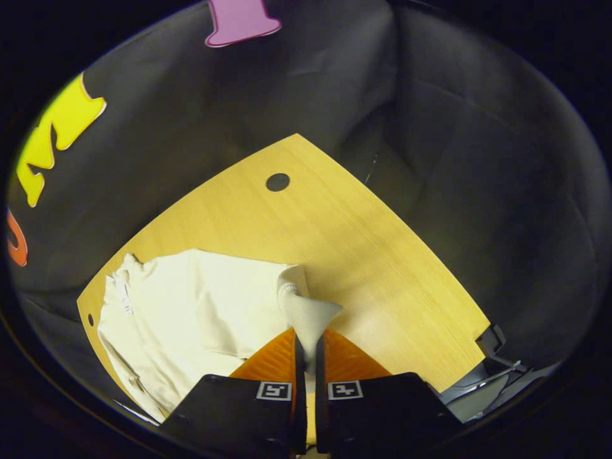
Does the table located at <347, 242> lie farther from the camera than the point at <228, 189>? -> nope
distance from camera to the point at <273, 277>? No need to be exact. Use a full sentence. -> The camera is separated from the point at <273, 277> by 35 centimeters.
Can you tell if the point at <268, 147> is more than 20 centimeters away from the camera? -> yep
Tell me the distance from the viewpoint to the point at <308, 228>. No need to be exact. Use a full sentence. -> From where the picture was taken, the point at <308, 228> is about 40 centimeters away.
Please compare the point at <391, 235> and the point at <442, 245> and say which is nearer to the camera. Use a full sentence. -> When the point at <391, 235> and the point at <442, 245> are compared by distance to the camera, the closer is the point at <391, 235>.
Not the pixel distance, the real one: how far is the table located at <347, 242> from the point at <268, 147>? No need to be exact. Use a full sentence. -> The 3D distance between the table located at <347, 242> and the point at <268, 147> comes to 39 centimeters.
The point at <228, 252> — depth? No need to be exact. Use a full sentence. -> By my estimate, the point at <228, 252> is 39 centimeters from the camera.
